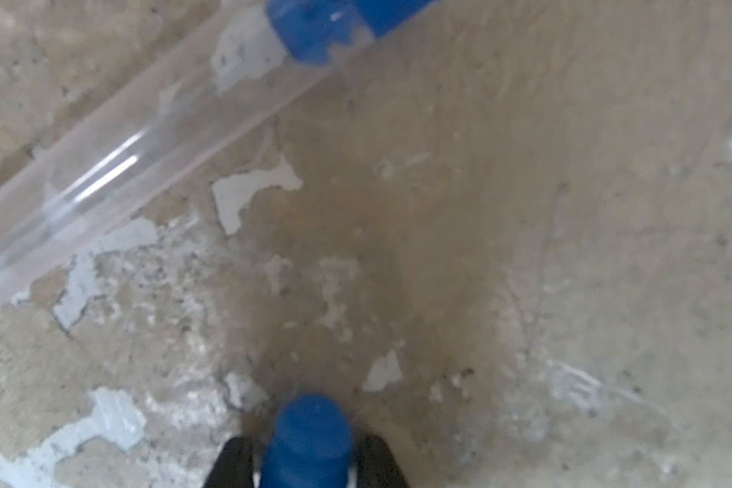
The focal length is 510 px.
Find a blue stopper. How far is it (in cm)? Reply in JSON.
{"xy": [301, 480], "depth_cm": 8.6}
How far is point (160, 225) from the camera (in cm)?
8.9
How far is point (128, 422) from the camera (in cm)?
10.1
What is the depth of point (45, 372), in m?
0.099
